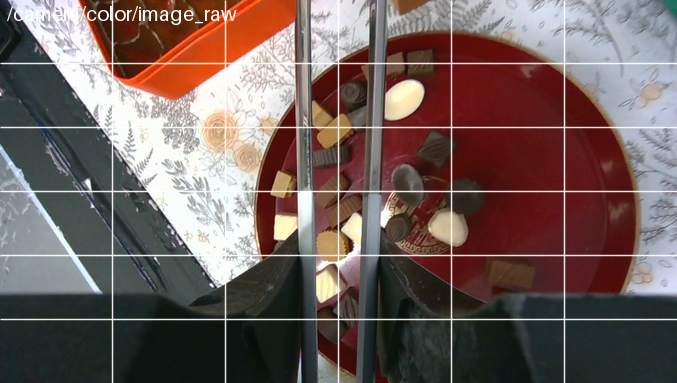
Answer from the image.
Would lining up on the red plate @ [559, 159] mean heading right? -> yes
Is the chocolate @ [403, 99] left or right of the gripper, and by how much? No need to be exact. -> Approximately 0.05 meters right.
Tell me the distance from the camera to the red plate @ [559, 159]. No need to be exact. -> It's about 0.28 meters away.
